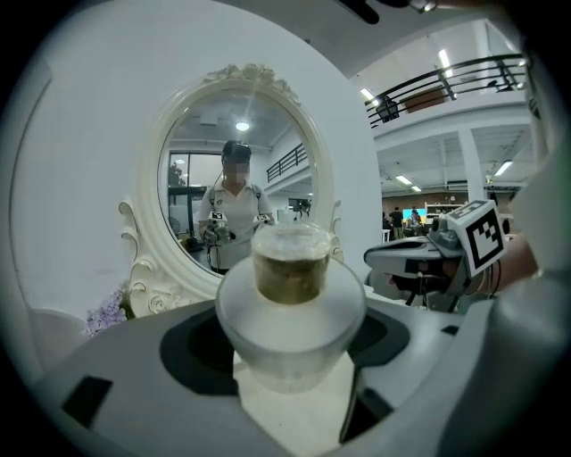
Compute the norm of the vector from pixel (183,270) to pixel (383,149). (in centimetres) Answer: 316.8 cm
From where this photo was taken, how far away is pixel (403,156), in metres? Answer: 2.259 m
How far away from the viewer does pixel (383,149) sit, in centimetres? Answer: 202.3 cm
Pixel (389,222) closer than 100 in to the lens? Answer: no
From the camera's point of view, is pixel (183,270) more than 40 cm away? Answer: no
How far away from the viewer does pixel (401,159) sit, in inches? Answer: 95.9 in
